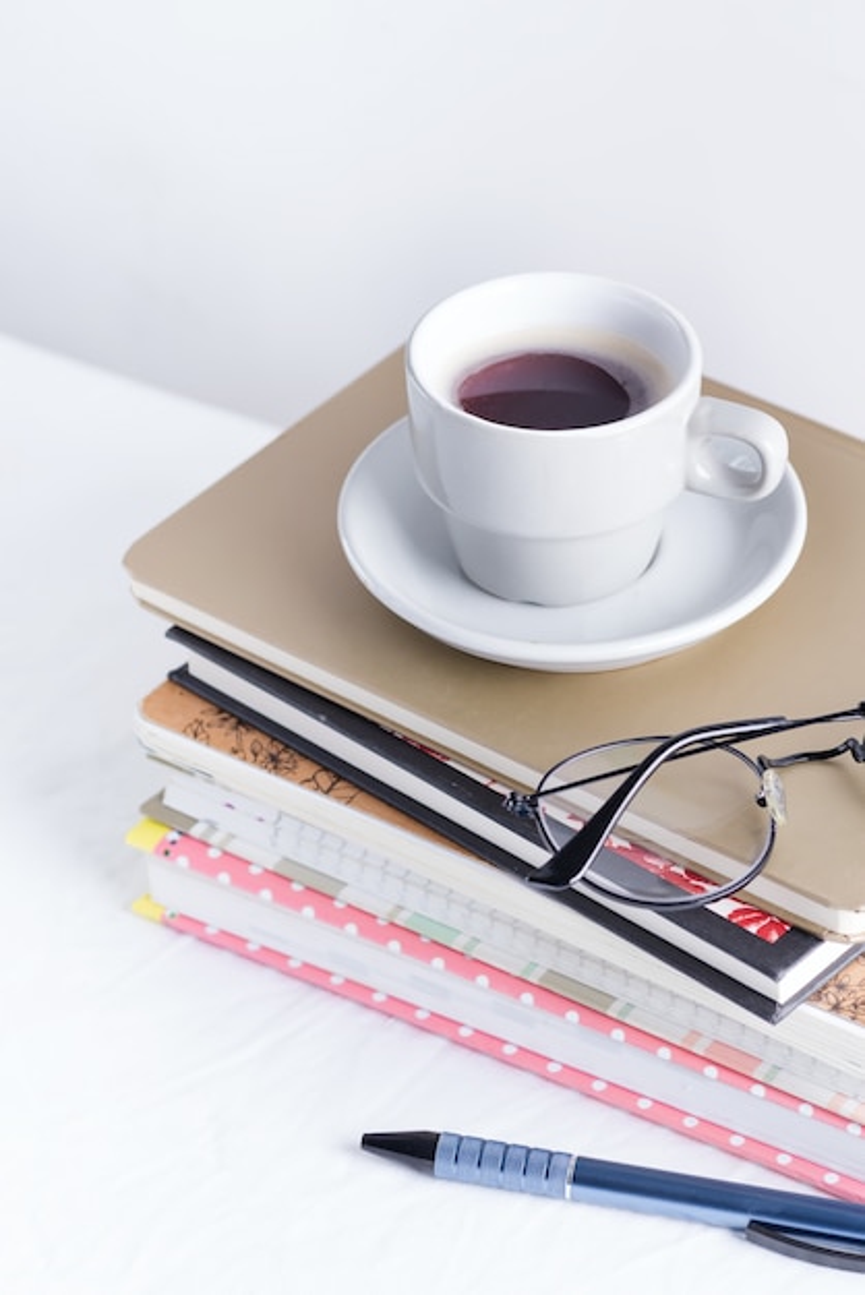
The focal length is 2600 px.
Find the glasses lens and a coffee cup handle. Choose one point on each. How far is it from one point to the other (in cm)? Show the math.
Glasses lens: at (663, 822), depth ≈ 65.7 cm
Coffee cup handle: at (733, 449), depth ≈ 69.8 cm
Difference across the image ≈ 10.0 cm
Depth difference = 69.8 − 65.7 = 4.1 cm
Straight-line distance = √(difference across the image² + depth difference²) = √(10.0² + 4.1²) = 10.8 cm
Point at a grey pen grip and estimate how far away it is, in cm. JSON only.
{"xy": [503, 1165], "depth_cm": 68.5}
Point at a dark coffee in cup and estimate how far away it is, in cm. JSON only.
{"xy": [553, 392], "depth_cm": 70.2}
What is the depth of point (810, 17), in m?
0.817
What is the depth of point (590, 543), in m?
0.684
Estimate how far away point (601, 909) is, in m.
0.670
